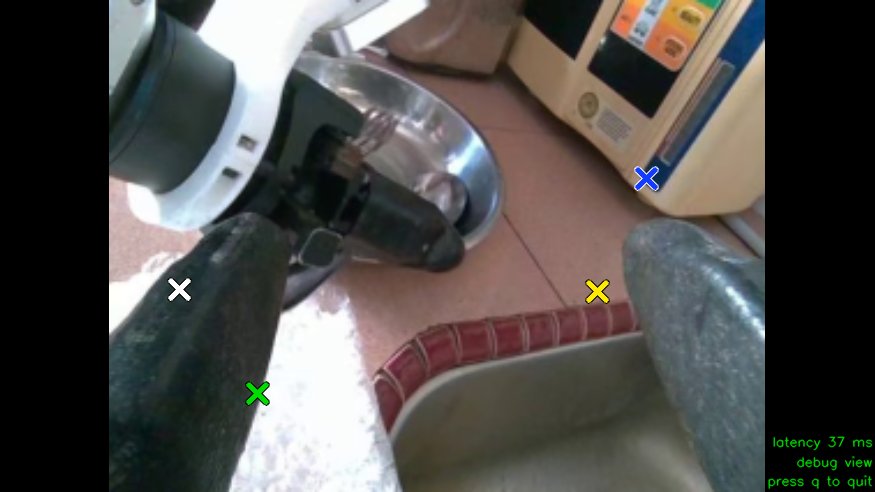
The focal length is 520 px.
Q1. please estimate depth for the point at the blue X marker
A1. about 0.345m

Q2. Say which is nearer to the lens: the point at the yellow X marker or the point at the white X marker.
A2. the point at the white X marker

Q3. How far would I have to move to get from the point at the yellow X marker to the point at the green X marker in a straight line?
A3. about 0.247m

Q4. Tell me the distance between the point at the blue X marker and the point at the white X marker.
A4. about 0.331m

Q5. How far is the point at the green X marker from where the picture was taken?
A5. about 0.082m

